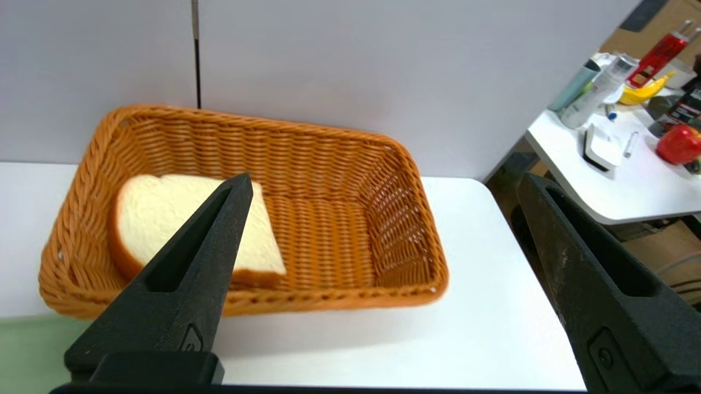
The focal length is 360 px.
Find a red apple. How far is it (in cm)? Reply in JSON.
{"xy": [679, 144], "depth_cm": 74.6}
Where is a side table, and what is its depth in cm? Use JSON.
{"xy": [619, 185], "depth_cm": 64.8}
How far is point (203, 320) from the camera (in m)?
0.081
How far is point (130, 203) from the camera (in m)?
0.290
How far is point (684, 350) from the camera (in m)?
0.062
